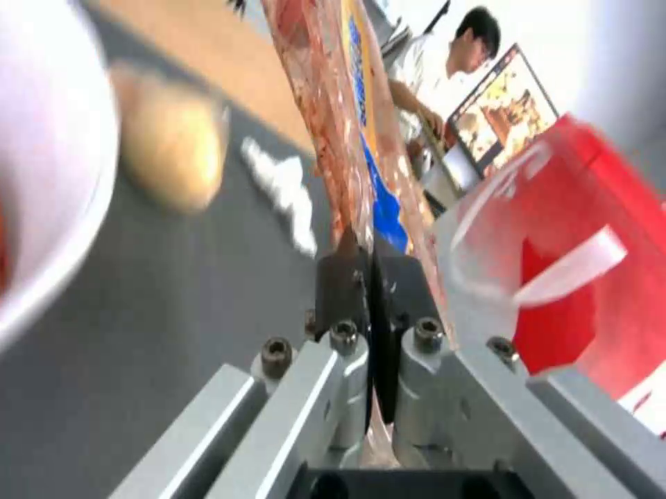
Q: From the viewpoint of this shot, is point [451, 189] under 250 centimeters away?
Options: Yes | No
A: Yes
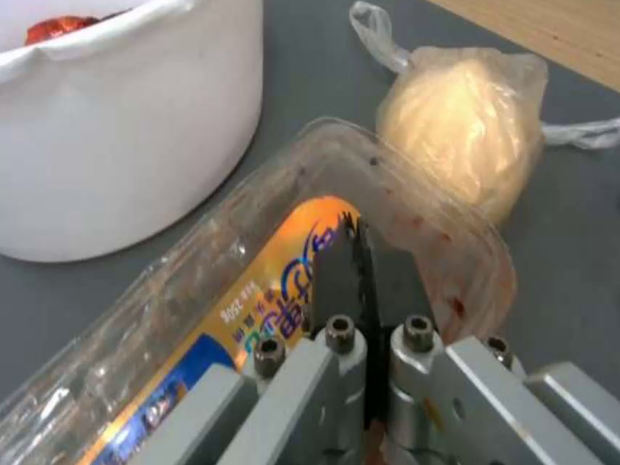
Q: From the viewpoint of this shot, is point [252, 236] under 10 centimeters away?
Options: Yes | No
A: No
